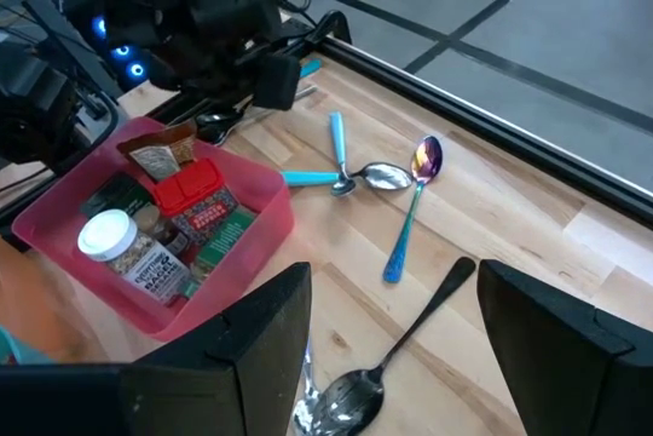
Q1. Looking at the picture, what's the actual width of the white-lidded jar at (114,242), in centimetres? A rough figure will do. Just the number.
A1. 4

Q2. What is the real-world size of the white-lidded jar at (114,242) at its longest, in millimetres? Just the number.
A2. 99

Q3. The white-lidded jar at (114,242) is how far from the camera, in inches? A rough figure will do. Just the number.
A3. 13

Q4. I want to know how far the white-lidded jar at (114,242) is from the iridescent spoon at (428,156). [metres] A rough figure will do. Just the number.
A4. 0.31

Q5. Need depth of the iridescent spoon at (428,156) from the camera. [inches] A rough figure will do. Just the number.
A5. 17

